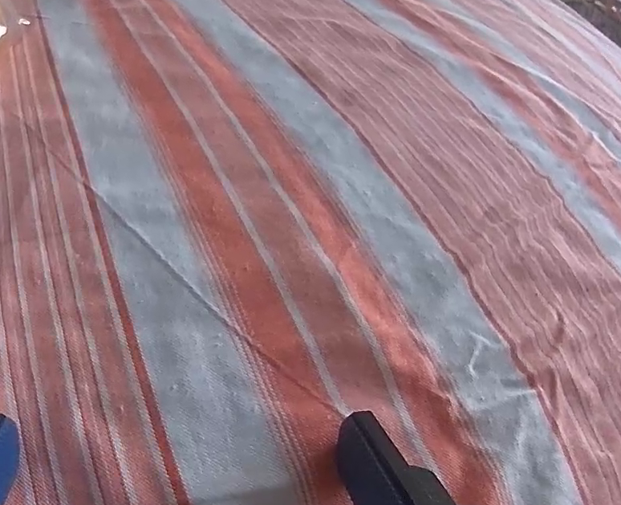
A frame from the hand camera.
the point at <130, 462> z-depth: 4.1 in
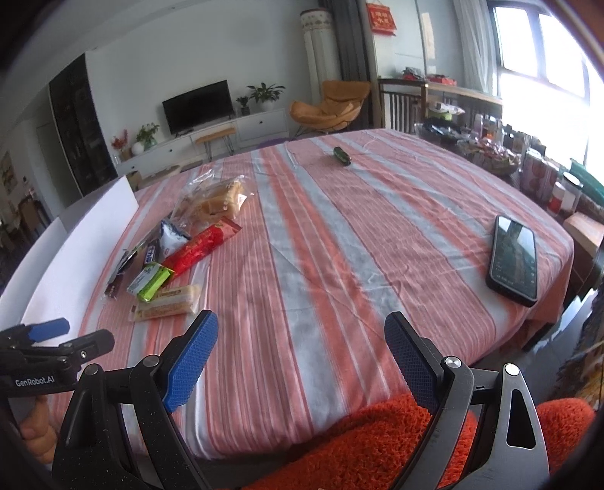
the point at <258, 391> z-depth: 6.2 in
